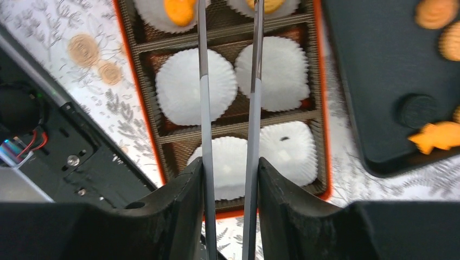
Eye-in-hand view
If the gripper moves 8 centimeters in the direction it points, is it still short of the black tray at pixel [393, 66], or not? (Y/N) Y.
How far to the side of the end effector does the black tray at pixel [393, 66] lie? Right by 20.9 centimeters.
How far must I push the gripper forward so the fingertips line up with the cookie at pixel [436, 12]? 20.5 centimeters.
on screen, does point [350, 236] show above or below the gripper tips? Below.
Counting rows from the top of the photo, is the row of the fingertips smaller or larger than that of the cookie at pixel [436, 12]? Larger.
